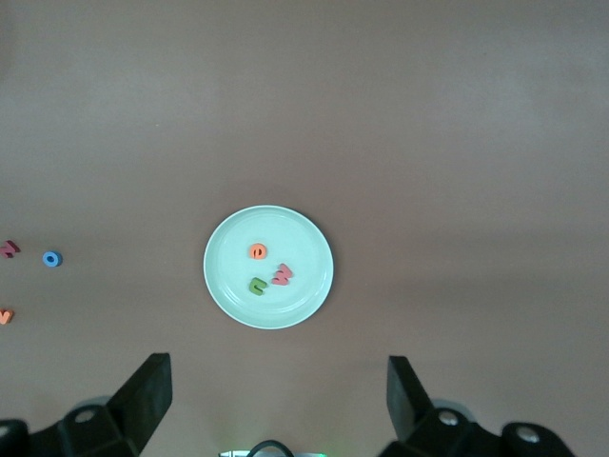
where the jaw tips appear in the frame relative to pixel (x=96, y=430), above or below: above
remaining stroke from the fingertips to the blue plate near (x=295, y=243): 41 centimeters
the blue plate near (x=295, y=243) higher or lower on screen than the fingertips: higher
